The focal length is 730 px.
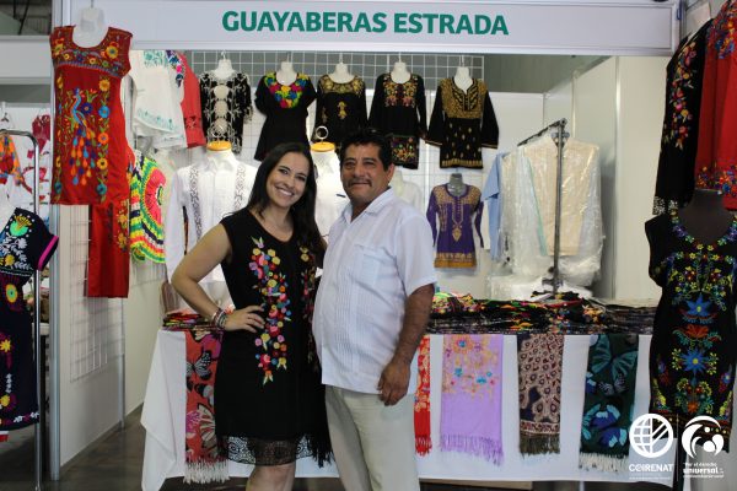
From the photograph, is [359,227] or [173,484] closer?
[359,227]

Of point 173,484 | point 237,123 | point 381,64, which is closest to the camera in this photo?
point 173,484

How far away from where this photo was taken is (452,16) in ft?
11.0

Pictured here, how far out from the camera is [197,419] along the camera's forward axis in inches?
119

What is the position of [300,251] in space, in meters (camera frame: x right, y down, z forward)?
(-0.21, 0.02, 2.28)

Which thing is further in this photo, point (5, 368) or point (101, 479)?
point (101, 479)

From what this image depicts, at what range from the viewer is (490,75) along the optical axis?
19.9ft

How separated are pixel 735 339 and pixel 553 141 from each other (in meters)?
1.97

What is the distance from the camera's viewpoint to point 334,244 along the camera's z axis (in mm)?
2193

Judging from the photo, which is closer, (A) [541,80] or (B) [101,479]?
(B) [101,479]

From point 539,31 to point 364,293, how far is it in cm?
189

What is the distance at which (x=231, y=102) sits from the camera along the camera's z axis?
14.6 feet

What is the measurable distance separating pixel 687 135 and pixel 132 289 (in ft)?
11.7

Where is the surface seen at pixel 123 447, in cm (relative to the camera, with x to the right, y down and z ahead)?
(-143, 118, 424)

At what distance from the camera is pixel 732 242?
2426 millimetres

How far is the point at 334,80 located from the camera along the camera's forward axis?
4.39 meters

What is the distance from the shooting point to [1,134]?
3.43 meters

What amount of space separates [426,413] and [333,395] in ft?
3.06

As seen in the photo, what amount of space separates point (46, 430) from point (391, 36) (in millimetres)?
3050

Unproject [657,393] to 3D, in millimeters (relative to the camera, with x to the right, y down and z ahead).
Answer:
(1021, 522, 2559)

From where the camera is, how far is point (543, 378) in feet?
9.93

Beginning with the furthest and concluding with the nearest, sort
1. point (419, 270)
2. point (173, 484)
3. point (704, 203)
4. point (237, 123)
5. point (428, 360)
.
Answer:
point (237, 123) → point (173, 484) → point (428, 360) → point (704, 203) → point (419, 270)

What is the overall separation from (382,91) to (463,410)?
2202 millimetres
